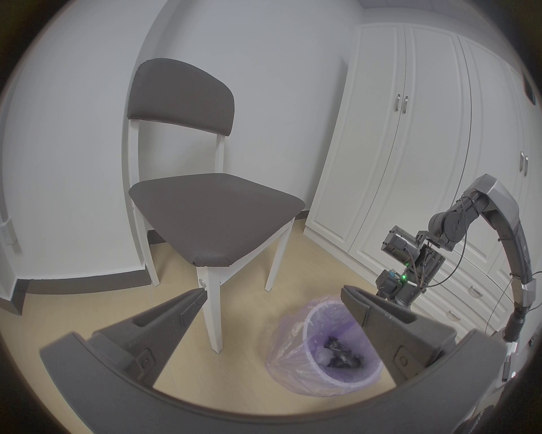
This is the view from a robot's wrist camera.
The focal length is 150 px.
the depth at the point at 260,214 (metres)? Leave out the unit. 0.287
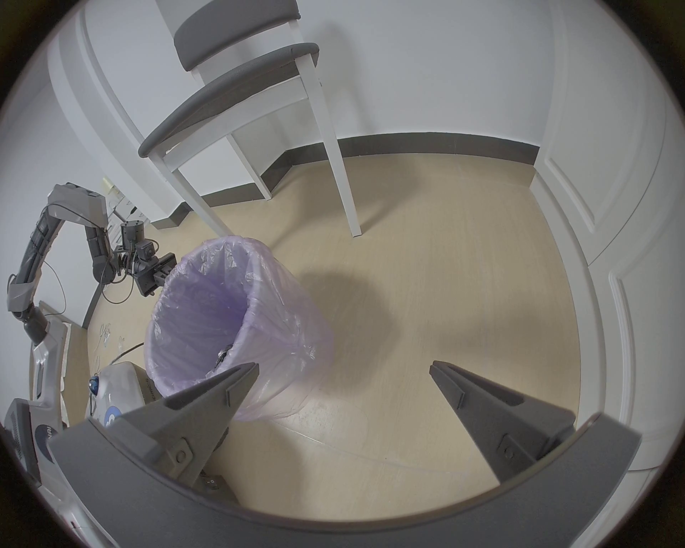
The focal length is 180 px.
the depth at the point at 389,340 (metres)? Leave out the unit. 0.346
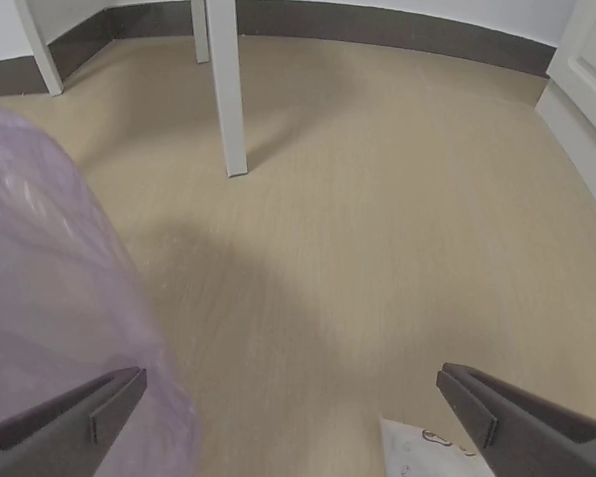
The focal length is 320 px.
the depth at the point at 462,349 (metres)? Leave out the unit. 0.290
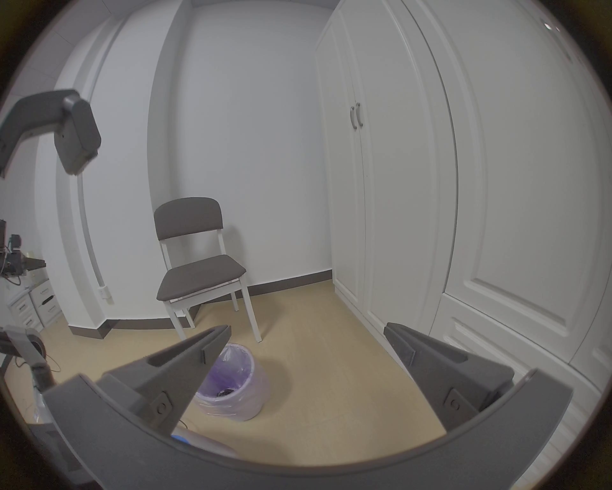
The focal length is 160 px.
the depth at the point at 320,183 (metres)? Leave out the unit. 1.199
